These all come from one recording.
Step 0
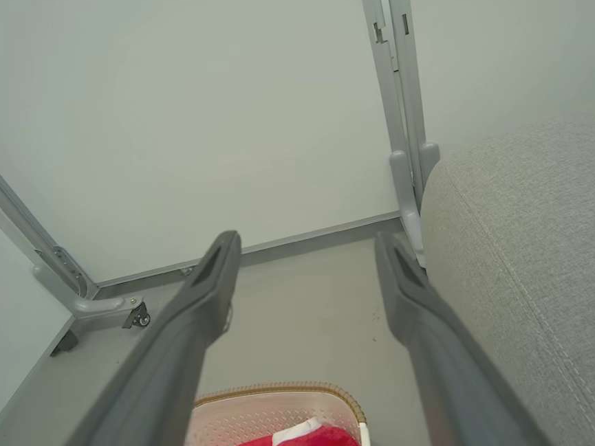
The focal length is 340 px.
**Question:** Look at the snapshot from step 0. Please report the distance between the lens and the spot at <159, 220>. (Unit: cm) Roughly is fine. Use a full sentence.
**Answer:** The spot at <159, 220> lies at roughly 90 cm from the camera.

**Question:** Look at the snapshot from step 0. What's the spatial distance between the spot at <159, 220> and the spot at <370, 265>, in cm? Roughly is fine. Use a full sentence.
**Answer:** Measured point to point, the spot at <159, 220> and the spot at <370, 265> are 56 cm apart.

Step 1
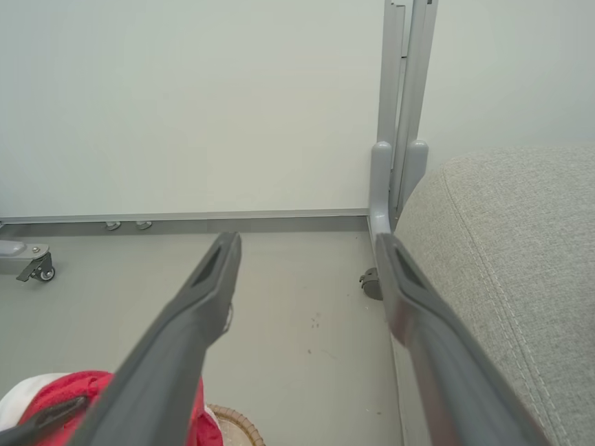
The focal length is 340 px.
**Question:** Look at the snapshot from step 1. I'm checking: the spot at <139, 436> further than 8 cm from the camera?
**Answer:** no

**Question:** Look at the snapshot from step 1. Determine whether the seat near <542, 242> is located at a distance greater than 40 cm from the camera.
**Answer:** no

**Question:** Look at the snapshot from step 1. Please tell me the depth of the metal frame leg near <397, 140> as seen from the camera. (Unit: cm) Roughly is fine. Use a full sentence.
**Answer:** As far as I can tell, the metal frame leg near <397, 140> is 66 cm from the camera.

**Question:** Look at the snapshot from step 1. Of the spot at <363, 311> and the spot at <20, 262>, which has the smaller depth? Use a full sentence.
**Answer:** Looking at the spot at <363, 311> and the spot at <20, 262>, the camera sits closer to the spot at <363, 311>.

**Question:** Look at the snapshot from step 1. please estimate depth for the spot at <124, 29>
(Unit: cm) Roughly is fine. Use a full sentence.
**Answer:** The picture puts the spot at <124, 29> at a depth of 56 cm.

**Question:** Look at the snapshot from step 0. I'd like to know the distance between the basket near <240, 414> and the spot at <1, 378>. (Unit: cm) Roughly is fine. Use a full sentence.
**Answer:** Measured point to point, the basket near <240, 414> and the spot at <1, 378> are 61 cm apart.

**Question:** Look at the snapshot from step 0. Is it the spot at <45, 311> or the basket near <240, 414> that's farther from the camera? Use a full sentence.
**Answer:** Of the spot at <45, 311> and the basket near <240, 414>, the one sitting further away is the spot at <45, 311>.

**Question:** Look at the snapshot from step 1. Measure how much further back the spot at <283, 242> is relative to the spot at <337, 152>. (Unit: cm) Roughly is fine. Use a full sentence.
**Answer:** Behind the spot at <337, 152>, at a greater camera distance, sits the spot at <283, 242>, by 12 cm.

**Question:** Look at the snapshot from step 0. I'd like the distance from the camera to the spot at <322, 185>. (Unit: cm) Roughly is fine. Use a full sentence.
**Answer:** The camera is separated from the spot at <322, 185> by 82 cm.

